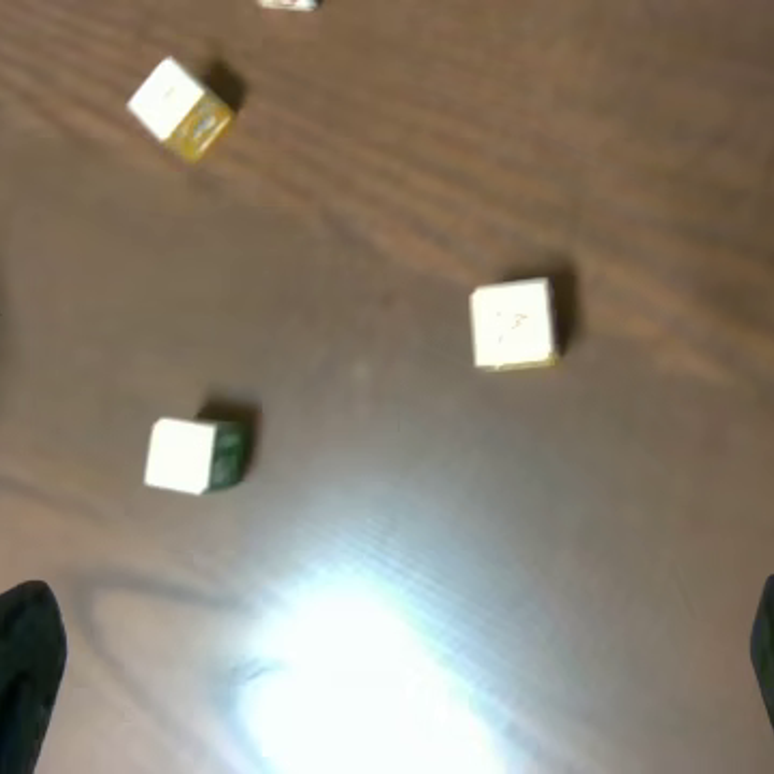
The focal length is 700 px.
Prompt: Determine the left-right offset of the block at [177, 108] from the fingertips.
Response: 105 mm left, approximately.

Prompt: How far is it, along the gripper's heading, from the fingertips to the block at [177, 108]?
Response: That'd be 282 mm.

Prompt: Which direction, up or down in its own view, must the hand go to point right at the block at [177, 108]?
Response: That's a move up.

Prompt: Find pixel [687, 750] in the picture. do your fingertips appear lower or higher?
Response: The fingertips are higher in the picture.

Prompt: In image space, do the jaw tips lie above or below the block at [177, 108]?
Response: In the frame, the jaw tips are below the block at [177, 108].

